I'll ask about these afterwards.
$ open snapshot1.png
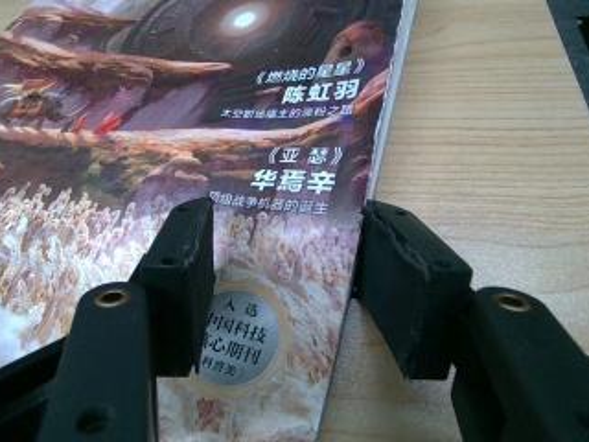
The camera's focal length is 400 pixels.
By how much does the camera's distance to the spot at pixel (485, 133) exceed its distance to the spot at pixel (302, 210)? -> 41 mm
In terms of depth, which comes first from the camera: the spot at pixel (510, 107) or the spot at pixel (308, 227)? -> The spot at pixel (308, 227)
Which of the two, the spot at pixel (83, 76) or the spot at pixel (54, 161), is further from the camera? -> The spot at pixel (83, 76)
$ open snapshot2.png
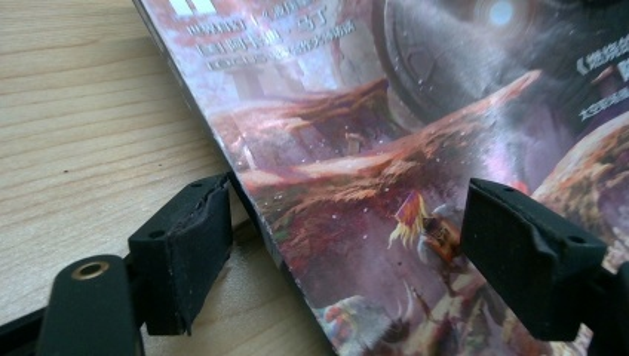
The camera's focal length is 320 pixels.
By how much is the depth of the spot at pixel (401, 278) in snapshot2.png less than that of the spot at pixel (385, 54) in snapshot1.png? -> 26 mm
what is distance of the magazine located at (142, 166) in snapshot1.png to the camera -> 122 mm
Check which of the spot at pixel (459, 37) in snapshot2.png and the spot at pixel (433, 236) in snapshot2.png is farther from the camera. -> The spot at pixel (459, 37) in snapshot2.png
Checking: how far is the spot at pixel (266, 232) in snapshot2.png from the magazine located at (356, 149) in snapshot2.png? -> 41 mm
